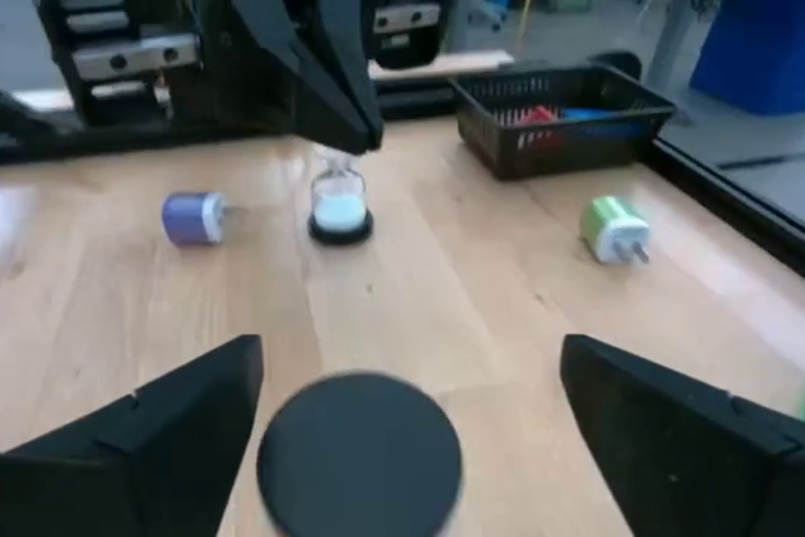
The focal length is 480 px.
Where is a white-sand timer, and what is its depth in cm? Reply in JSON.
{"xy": [340, 218], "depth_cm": 32.2}
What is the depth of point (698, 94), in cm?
271.5
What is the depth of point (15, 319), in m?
0.276
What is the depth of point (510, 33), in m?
3.301
